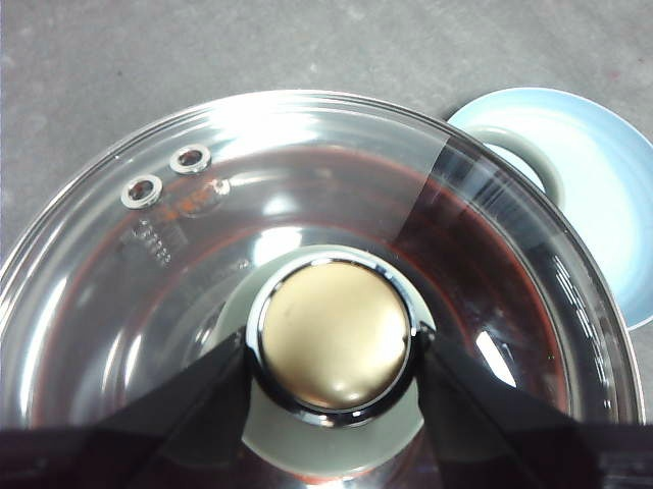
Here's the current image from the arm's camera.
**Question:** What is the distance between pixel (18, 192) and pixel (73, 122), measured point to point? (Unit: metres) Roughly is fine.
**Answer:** 0.07 metres

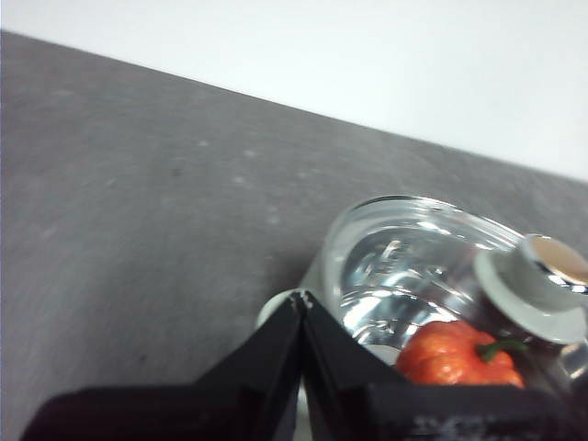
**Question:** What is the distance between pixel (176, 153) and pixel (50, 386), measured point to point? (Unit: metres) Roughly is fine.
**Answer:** 0.32 metres

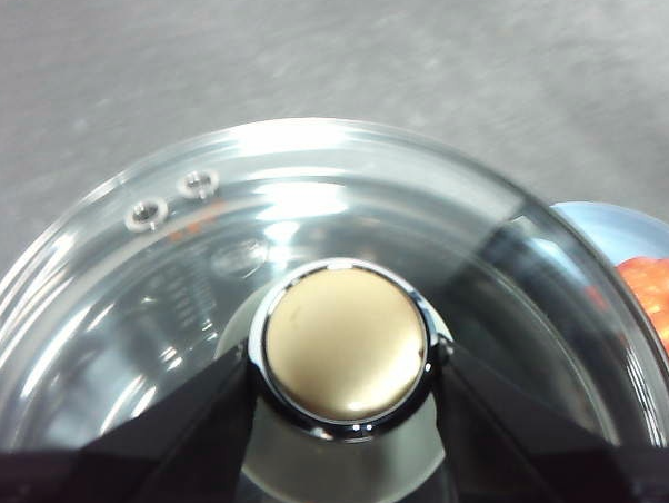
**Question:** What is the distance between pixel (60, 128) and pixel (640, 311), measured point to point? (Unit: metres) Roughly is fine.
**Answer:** 0.44 metres

